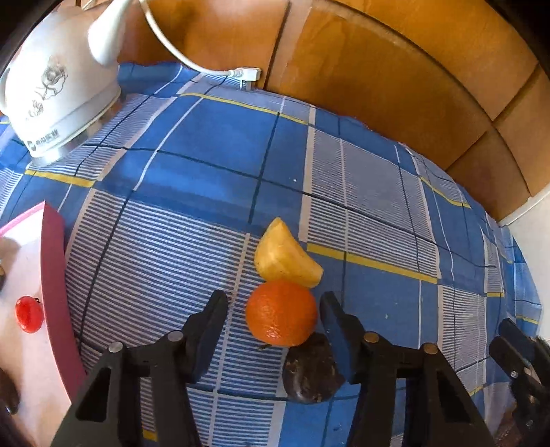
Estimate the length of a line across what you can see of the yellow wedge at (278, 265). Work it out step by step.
Real size ≈ 2.8 cm
Opposite edges: (263, 278), (301, 247)
Size in pixels = √((301 - 263)² + (278 - 247)²) = 49 px
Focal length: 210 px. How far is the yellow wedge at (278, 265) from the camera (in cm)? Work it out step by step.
Distance from the camera = focal length · real size / size in pixels = 210 · 2.8 / 49 = 12.0 cm
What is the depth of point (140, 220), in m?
0.125
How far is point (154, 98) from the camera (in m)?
0.188
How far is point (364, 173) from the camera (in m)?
0.209
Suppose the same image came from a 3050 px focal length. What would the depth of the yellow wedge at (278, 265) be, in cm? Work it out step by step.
Distance from the camera = focal length · real size / size in pixels = 3050 · 2.8 / 49 = 174.3 cm
